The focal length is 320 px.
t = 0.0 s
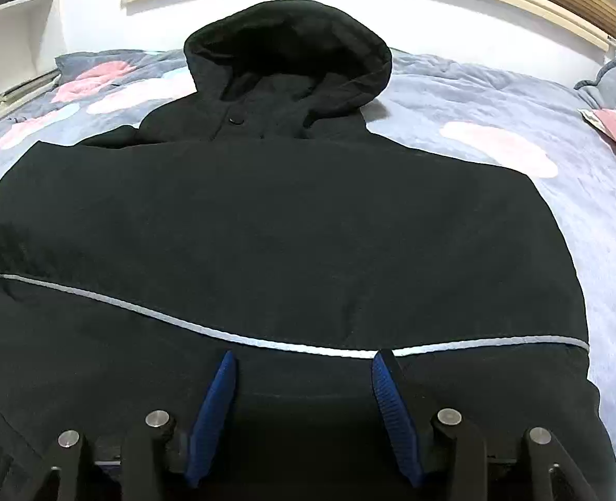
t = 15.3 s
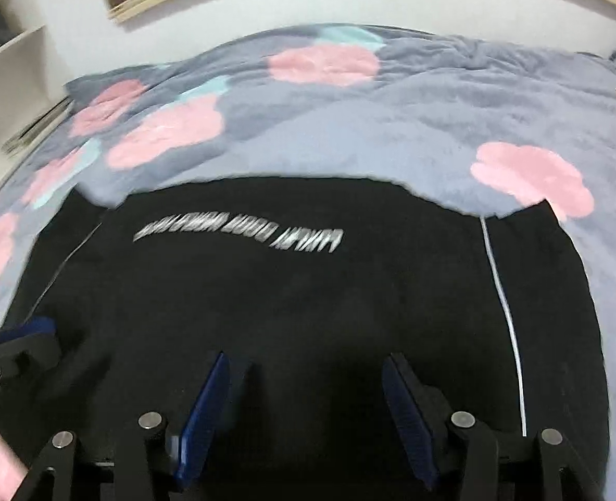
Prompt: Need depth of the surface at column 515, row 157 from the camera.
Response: 0.276 meters or so.

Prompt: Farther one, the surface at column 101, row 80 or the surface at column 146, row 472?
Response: The surface at column 101, row 80.

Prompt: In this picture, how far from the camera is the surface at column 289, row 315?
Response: That's 0.133 meters.

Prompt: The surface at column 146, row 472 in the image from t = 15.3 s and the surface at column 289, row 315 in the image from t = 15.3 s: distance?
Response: 0.090 meters or so.

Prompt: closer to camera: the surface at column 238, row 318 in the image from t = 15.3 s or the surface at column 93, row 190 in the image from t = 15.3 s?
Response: The surface at column 238, row 318 in the image from t = 15.3 s is nearer.

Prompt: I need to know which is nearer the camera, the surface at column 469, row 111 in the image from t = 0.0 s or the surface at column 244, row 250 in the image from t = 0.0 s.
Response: It looks like the surface at column 244, row 250 in the image from t = 0.0 s is nearer.

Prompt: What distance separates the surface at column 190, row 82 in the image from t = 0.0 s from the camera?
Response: Around 0.489 meters.

